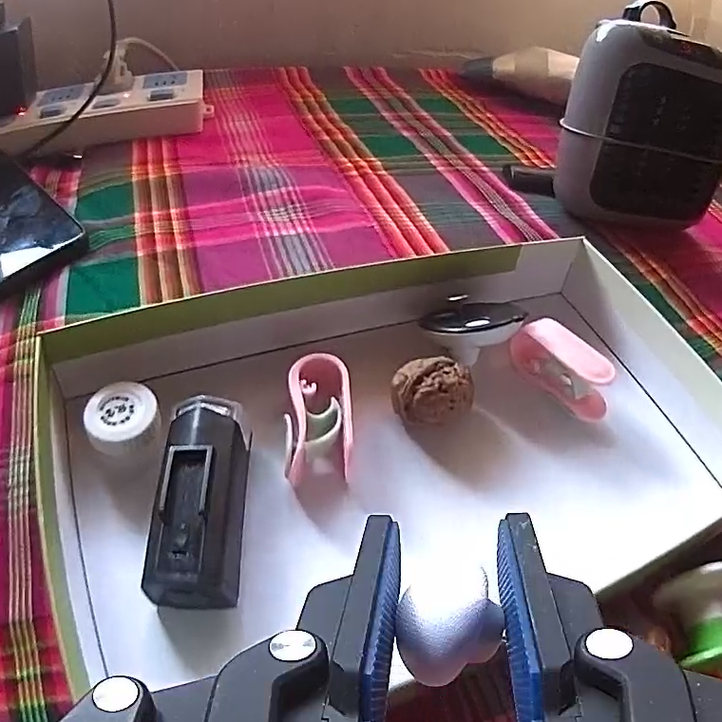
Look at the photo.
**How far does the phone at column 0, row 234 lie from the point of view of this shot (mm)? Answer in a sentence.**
The z-distance from the camera to the phone at column 0, row 234 is 235 millimetres.

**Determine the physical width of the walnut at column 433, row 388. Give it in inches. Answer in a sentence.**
The true width of the walnut at column 433, row 388 is 1.1 inches.

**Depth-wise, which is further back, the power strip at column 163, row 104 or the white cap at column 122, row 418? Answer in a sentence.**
Comparing how far the power strip at column 163, row 104 and the white cap at column 122, row 418 are from the camera, the farther is the power strip.

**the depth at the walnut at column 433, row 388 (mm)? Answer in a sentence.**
The distance between the lens and the walnut at column 433, row 388 is 203 millimetres.

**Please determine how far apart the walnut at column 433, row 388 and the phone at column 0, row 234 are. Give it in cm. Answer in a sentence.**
Measured point to point, the walnut at column 433, row 388 and the phone at column 0, row 234 are 24.5 centimetres apart.

